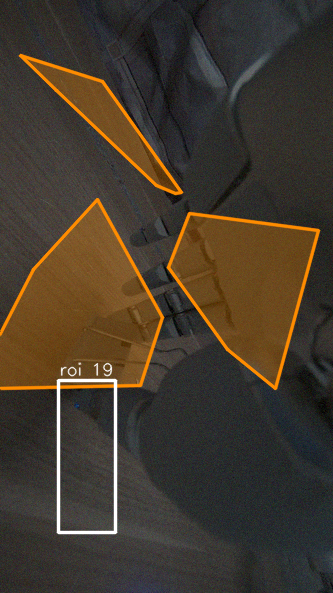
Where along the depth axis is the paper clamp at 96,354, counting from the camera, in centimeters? 13.2
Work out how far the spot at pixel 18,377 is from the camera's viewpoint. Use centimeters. 12.0
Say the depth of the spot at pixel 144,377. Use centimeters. 23.0
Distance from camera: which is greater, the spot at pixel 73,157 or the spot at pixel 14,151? spot at pixel 73,157
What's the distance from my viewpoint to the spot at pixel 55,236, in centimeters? 17.6
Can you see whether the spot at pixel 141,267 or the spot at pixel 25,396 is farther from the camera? spot at pixel 141,267
